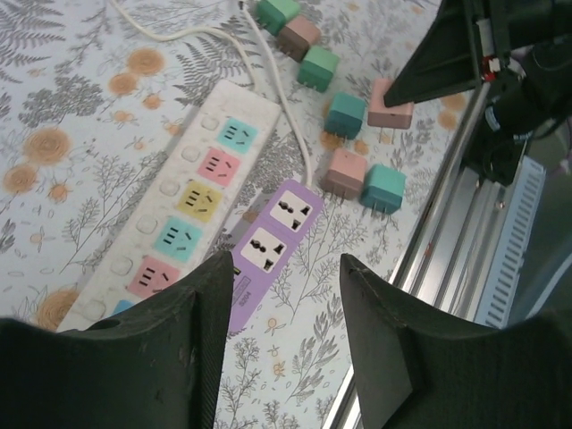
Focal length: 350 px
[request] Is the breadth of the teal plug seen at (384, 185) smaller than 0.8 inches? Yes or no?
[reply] no
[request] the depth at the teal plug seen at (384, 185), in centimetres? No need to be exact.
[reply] 39 centimetres
